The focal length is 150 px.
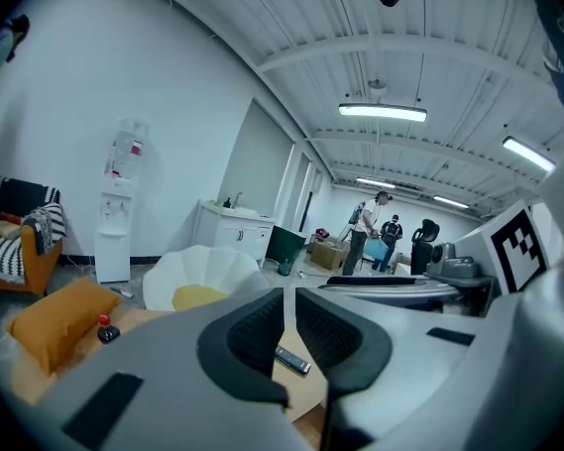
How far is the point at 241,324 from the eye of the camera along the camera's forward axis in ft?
0.208

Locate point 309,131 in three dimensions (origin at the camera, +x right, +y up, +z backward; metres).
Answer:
(0.571, 1.988, -2.790)

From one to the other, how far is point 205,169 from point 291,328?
175.1cm

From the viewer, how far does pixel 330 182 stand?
184.57 inches

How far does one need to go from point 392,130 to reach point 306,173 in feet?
7.490

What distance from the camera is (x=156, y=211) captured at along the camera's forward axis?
127.3cm

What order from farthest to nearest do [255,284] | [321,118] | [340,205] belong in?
[340,205]
[321,118]
[255,284]

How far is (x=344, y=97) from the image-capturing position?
5.569ft

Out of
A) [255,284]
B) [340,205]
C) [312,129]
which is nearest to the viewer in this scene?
[255,284]

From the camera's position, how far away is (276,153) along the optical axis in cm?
262.3

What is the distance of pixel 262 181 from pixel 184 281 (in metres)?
1.996

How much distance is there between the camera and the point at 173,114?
1.075 metres

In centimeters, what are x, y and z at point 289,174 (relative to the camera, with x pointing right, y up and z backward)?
(16.4, 108.1, -308.6)

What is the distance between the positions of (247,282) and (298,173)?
303.5 cm

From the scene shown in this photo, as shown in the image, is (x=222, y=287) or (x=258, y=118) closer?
(x=222, y=287)

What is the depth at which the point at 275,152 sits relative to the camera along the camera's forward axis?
258.7 centimetres

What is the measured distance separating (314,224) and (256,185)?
8.775ft

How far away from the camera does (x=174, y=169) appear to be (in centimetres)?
130.7

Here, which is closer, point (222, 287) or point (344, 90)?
point (222, 287)

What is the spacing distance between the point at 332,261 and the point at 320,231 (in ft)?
4.294

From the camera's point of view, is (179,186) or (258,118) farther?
(258,118)

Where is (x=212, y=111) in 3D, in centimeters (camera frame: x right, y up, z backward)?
(-81.3, 129.0, -137.4)

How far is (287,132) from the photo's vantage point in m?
2.588
